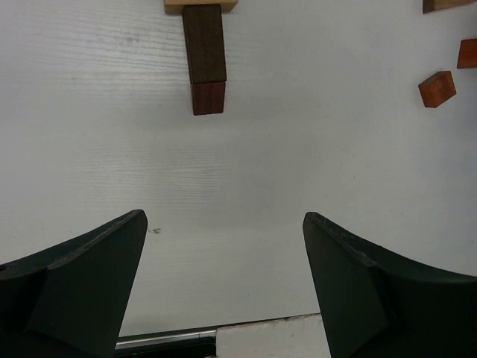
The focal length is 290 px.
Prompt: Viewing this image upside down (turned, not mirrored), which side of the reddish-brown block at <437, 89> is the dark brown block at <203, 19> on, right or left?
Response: right

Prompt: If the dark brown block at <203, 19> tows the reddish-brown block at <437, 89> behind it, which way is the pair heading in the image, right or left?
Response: left

